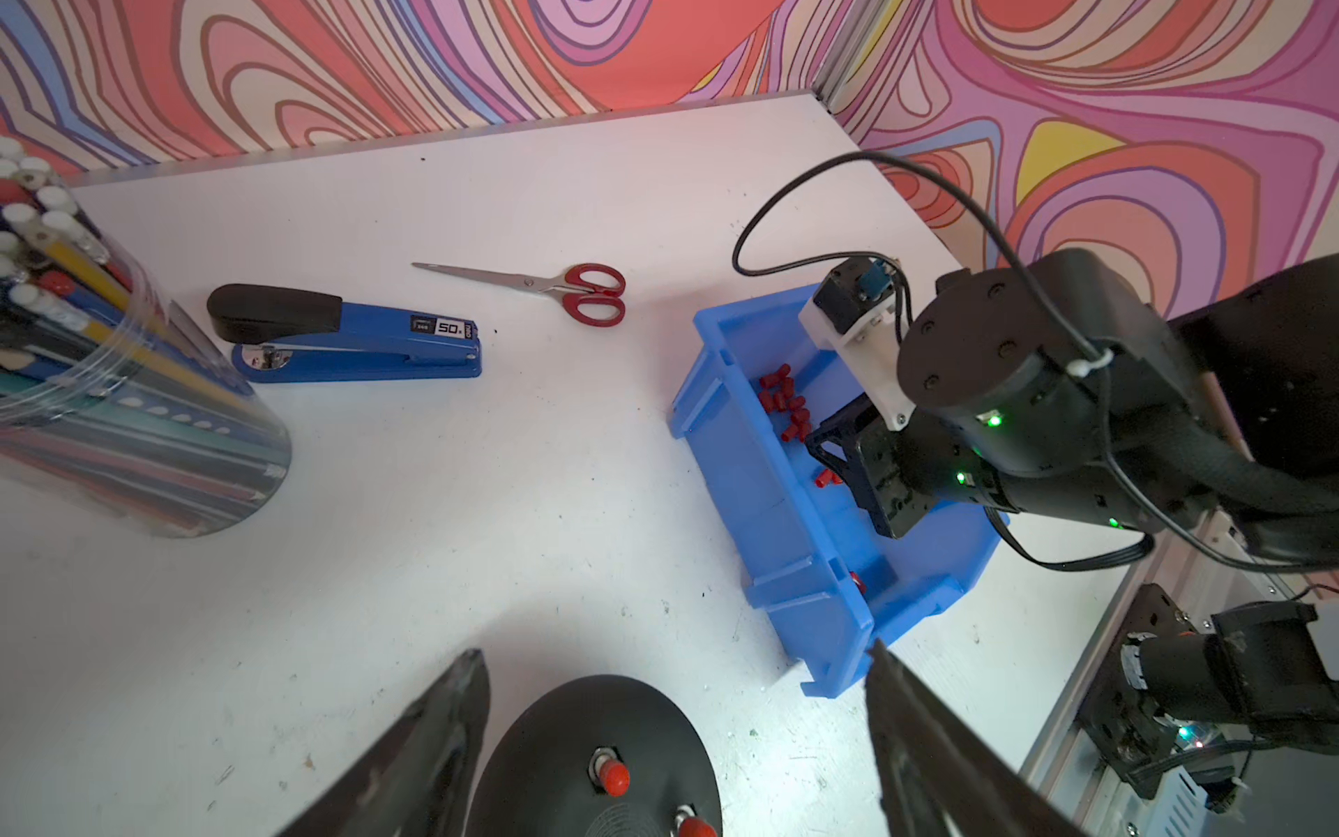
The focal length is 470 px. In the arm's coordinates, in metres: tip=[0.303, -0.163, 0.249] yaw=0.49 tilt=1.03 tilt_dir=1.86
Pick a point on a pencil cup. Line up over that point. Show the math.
Pencil cup: at (137, 428)
Going straight down, the gripper lands at: (568, 692)
Offset right in the image ≈ -0.194 m
Offset up in the image ≈ 0.090 m
Image right, in the arm's axes = (cos(yaw), sin(yaw)) = (cos(0.49), sin(0.49)) = (0.882, 0.471)
Image up, in the arm's axes = (-sin(yaw), cos(yaw)) = (-0.471, 0.882)
Move = offset right × image right + offset up × image up = -0.194 × (0.882, 0.471) + 0.090 × (-0.471, 0.882) = (-0.213, -0.012) m
New position = tip + move = (0.303, -0.163) + (-0.213, -0.012) = (0.090, -0.175) m
Length of the move = √((-0.213)² + (-0.012)²) = 0.213 m
Lined up already (within 0.02 m)? 0.213 ≥ 0.02, so no
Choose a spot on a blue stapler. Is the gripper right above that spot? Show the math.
Blue stapler: at (304, 335)
Going straight down, the gripper lands at: (568, 692)
Offset right in the image ≈ -0.182 m
Offset up in the image ≈ 0.184 m
Image right, in the arm's axes = (cos(yaw), sin(yaw)) = (cos(0.49), sin(0.49)) = (0.882, 0.471)
Image up, in the arm's axes = (-sin(yaw), cos(yaw)) = (-0.471, 0.882)
Move = offset right × image right + offset up × image up = -0.182 × (0.882, 0.471) + 0.184 × (-0.471, 0.882) = (-0.247, 0.077) m
New position = tip + move = (0.303, -0.163) + (-0.247, 0.077) = (0.056, -0.086) m
Length of the move = √((-0.247)² + 0.077²) = 0.259 m
Lined up (within 0.02 m)? 0.259 ≥ 0.02, so no
